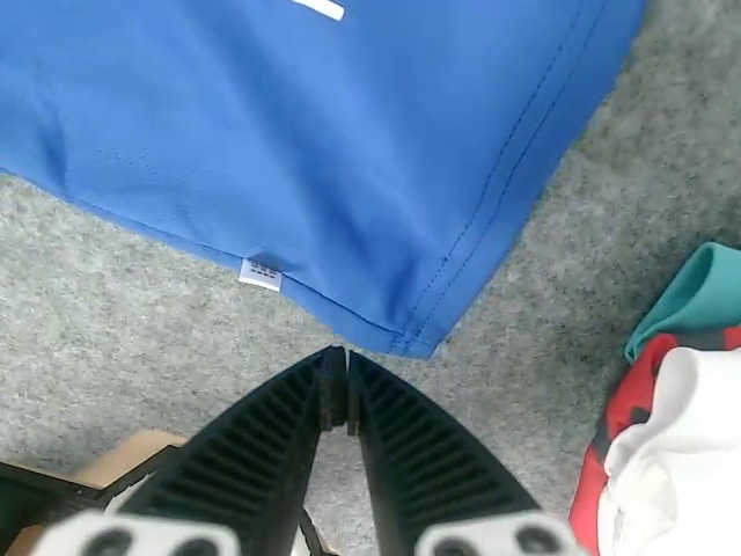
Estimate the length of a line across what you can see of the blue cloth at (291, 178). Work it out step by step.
True size ≈ 18.6 cm
Edge pixels: (26, 178), (547, 178)
Size in the image = 547 − 26 = 521 px
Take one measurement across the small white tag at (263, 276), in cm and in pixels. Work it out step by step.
True size ≈ 1.6 cm
Edge pixels: (241, 270), (281, 281)
Size in the image = √((281 − 241)² + (281 − 270)²) = 41 px
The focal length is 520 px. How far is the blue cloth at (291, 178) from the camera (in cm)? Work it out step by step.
Distance = focal length × true size ÷ size in the image = 520 × 18.6 ÷ 521 = 18.6 cm
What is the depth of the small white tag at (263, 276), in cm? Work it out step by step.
Distance = focal length × true size ÷ size in the image = 520 × 1.6 ÷ 41 = 20.3 cm
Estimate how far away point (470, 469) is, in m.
0.092
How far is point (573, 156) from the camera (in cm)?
17.5
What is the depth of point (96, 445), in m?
0.260
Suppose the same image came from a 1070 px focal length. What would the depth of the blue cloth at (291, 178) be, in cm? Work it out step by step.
Distance = focal length × true size ÷ size in the image = 1070 × 18.6 ÷ 521 = 38.2 cm
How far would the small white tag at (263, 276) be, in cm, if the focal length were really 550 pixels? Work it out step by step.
Distance = focal length × true size ÷ size in the image = 550 × 1.6 ÷ 41 = 21.5 cm
